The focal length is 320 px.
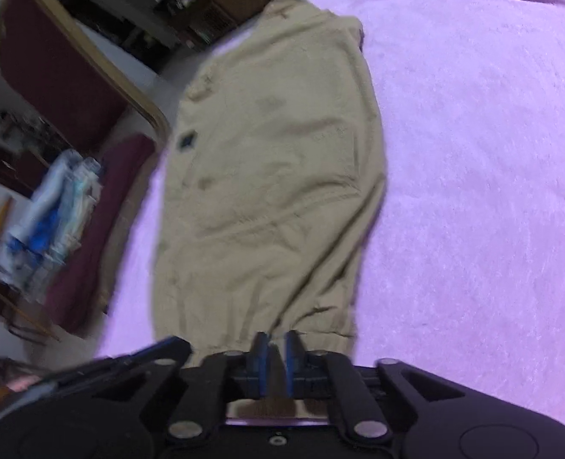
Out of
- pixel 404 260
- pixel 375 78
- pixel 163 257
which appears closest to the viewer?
pixel 404 260

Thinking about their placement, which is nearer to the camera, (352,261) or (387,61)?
(352,261)

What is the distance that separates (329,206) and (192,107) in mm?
346

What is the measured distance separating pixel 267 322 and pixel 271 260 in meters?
0.041

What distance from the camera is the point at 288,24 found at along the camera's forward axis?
14.57 inches

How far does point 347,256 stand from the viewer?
17.1 centimetres

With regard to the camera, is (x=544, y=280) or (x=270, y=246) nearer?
(x=544, y=280)

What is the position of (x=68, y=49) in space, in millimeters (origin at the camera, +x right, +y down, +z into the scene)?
(-387, -346, 412)

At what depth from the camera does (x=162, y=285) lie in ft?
0.876

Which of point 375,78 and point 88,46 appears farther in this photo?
point 88,46

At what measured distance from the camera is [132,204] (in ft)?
1.484

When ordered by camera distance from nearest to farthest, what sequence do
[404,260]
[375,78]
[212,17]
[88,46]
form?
[404,260], [375,78], [88,46], [212,17]

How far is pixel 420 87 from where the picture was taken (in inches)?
8.14

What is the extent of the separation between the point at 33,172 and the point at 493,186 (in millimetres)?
2821

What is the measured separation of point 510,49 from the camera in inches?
6.51

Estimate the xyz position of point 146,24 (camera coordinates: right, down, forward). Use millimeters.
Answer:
(-1689, -2670, 3132)

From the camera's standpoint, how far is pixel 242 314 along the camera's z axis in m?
0.187

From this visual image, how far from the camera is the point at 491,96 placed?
0.164m

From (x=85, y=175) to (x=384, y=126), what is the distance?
1.664ft

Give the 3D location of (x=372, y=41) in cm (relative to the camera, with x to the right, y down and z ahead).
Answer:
(9.0, -19.5, 27.3)

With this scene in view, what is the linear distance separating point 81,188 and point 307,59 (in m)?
0.424

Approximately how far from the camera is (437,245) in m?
0.153

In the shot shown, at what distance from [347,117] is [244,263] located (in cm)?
12.6
